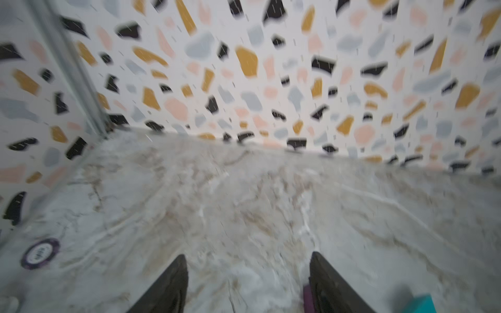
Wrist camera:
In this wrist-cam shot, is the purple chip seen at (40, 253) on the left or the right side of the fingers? left
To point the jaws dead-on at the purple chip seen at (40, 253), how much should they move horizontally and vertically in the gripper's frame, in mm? left: 307 mm, then down: 142 mm
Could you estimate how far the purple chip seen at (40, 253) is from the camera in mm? 259 mm
